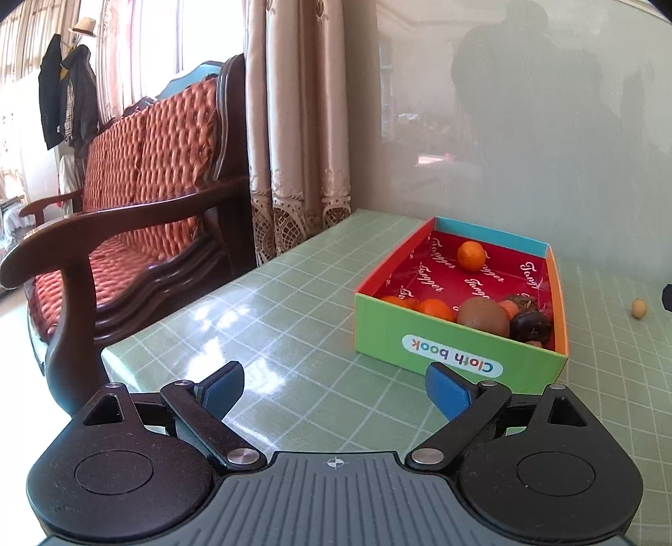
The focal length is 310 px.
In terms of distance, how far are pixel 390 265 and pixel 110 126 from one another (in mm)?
1671

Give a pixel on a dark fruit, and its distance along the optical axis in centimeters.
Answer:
(530, 328), 22.2 centimeters

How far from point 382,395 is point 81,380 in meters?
0.573

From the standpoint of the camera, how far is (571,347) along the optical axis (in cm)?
25.0

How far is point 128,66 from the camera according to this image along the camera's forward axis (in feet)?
3.630

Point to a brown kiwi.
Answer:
(483, 317)

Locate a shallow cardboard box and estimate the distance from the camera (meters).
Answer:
[454,357], 0.209 meters

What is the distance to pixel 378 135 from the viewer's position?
23.20 inches

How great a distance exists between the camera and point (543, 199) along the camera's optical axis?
0.457m

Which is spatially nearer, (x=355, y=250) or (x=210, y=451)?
(x=210, y=451)

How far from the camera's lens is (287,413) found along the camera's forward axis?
207 millimetres

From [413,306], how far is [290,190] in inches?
15.97

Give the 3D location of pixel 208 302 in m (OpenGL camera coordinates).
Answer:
(-0.138, -0.013, -0.325)

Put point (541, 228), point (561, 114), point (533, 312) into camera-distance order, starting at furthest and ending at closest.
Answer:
point (541, 228)
point (561, 114)
point (533, 312)

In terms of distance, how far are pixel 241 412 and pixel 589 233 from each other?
600 mm

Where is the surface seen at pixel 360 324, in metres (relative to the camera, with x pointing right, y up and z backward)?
(0.020, -0.026, -0.243)

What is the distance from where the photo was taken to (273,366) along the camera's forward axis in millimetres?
249

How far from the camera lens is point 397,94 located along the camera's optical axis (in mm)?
526

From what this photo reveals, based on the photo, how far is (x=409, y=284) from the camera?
357 millimetres

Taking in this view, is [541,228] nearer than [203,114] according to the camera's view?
Yes
